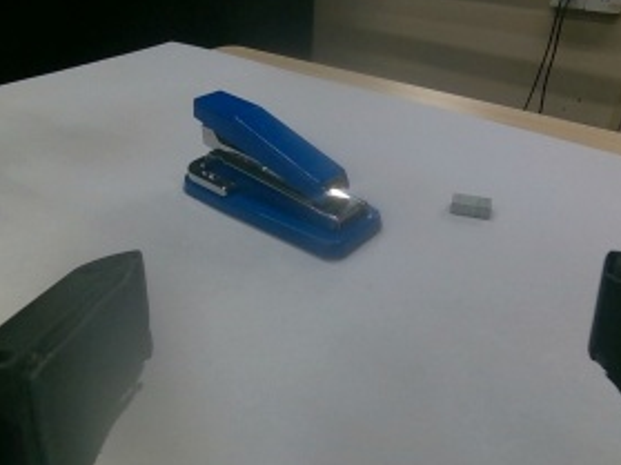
Question: quick q: the spot at [72, 45] under 160 centimetres from the cam? Reply YES or NO.
Answer: YES

Question: Does the gap between the lens and the spot at [272, 10] exceed 55 centimetres? Reply YES or NO.
Answer: YES

Question: What's the z-distance of the spot at [417, 441] from the camera? Don't use digits.
Answer: seventeen centimetres

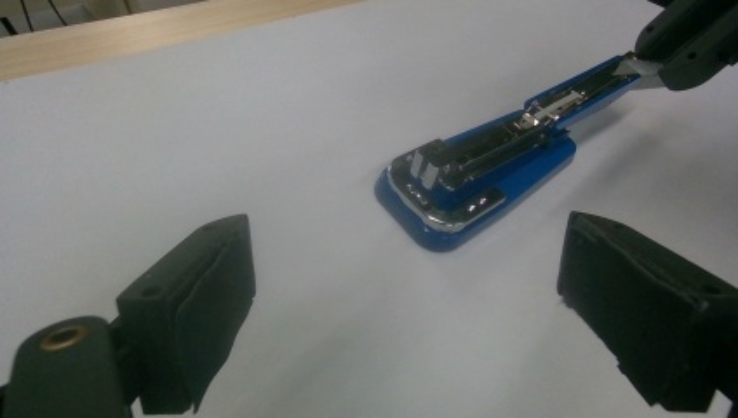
Question: quick q: the spot at [362, 312] under 36 centimetres from the cam? Reply YES or NO.
Answer: YES

Question: Does the gap between the lens and the spot at [657, 225] exceed 34 centimetres? Reply YES or NO.
Answer: NO

Question: What's the z-distance of the spot at [174, 119] from the camera? Don't use digits.
Answer: twenty-three centimetres

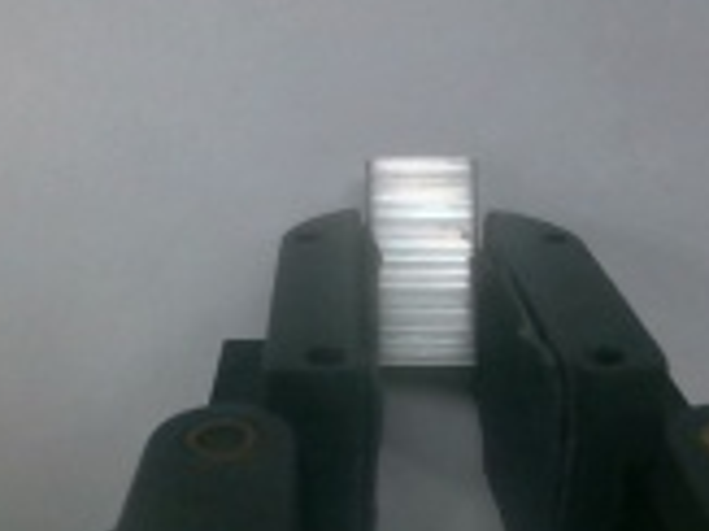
Question: quick q: the spot at [15, 376] under 30 centimetres from the cam? Reply YES or NO.
Answer: YES

Question: Does the gap between the lens and the spot at [206, 41] exceed 8.4 centimetres? Reply YES or NO.
Answer: YES

Question: What's the z-distance of the spot at [63, 128] from the camera? Don't use digits.
Answer: twelve centimetres

